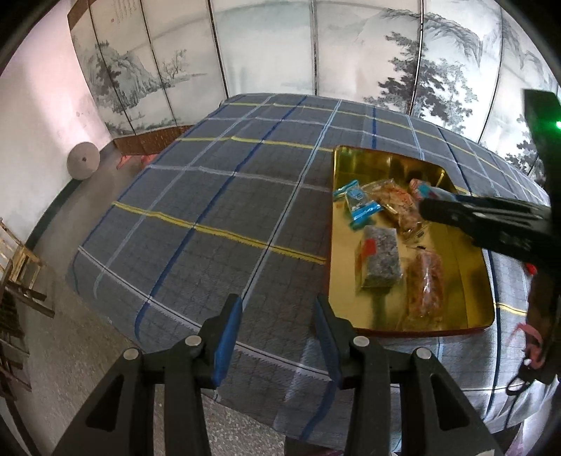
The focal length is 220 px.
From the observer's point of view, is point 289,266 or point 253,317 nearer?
point 253,317

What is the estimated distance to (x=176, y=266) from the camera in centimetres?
23.0

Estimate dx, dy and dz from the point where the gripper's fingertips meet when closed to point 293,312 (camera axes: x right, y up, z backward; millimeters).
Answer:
(16, -30, -61)

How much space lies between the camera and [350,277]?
206mm

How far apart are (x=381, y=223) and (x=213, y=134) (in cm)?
38.6

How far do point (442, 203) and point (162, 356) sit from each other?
7.92 inches

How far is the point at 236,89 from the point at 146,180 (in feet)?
3.146

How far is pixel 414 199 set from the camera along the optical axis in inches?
9.06

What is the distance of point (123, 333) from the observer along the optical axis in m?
0.182

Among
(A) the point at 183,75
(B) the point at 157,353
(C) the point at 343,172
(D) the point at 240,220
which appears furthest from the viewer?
(A) the point at 183,75

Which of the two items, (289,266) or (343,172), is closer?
(289,266)

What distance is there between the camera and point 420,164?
0.245 m

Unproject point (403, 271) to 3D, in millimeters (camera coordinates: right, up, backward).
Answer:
(138, -32, -203)

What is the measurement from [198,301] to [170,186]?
22.0 centimetres

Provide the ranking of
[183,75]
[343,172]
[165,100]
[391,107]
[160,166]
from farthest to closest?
1. [165,100]
2. [183,75]
3. [391,107]
4. [160,166]
5. [343,172]

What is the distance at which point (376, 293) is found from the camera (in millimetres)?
193

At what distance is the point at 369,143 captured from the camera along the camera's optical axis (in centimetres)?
35.6

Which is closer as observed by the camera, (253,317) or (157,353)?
(157,353)

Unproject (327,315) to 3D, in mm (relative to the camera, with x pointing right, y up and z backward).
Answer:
(23, -33, -92)

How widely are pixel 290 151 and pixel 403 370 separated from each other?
353 mm

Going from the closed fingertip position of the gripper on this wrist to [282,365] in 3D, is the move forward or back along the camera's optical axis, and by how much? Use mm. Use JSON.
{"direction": "forward", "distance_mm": 31}

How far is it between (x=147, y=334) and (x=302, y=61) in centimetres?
117.7

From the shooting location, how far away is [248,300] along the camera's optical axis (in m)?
0.202

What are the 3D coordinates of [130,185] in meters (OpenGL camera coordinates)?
(-0.288, 0.113, -0.344)

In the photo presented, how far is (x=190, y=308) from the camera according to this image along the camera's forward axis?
0.654 ft

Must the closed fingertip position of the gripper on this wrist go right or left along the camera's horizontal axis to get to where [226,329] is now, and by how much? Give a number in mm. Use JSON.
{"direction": "left", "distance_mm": 21}

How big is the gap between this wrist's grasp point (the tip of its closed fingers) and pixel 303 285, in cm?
8.1
